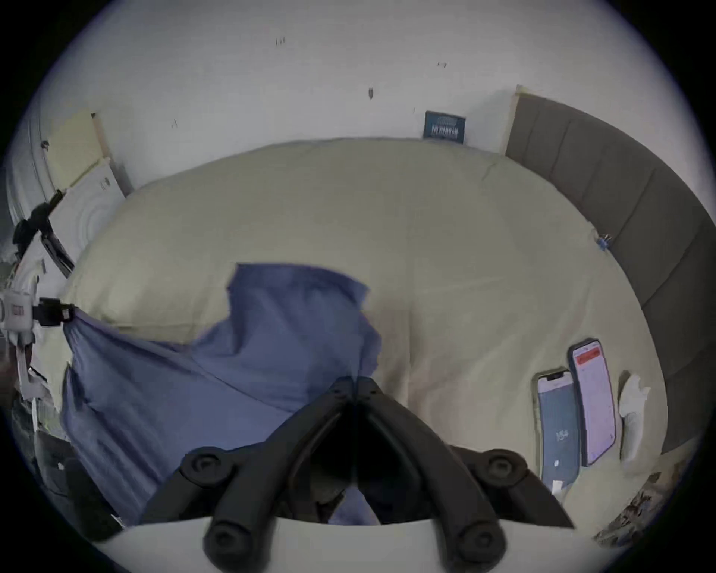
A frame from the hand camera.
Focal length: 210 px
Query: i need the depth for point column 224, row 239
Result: 0.319 m
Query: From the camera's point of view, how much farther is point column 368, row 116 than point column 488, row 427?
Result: 0.516 m
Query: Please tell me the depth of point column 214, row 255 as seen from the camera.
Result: 0.293 m
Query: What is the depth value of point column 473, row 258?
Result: 0.272 m
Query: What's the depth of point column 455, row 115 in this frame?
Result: 0.620 m
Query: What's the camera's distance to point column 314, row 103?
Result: 0.620 m
